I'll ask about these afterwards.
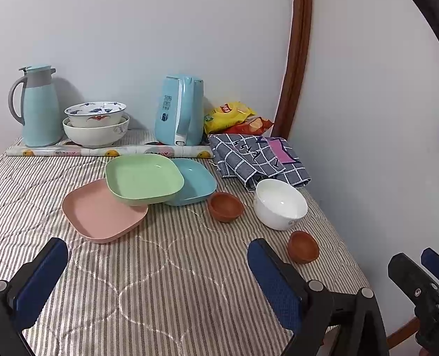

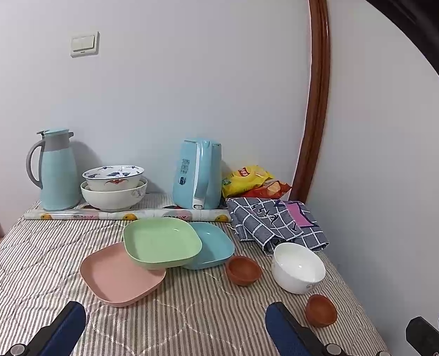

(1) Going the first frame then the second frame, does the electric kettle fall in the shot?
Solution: yes
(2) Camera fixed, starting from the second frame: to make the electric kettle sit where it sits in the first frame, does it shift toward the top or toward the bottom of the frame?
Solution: toward the top
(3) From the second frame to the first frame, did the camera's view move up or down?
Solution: down
